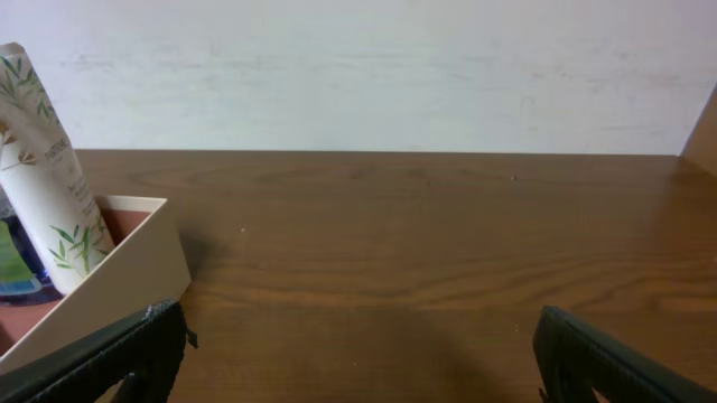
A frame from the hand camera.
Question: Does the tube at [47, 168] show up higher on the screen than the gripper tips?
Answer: Yes.

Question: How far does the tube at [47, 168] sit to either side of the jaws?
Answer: It comes to 21.6 centimeters left.

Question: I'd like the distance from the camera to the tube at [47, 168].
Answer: Around 25.1 centimeters.

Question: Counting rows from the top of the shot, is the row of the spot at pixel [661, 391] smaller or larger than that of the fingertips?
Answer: The row number is larger for the spot at pixel [661, 391].

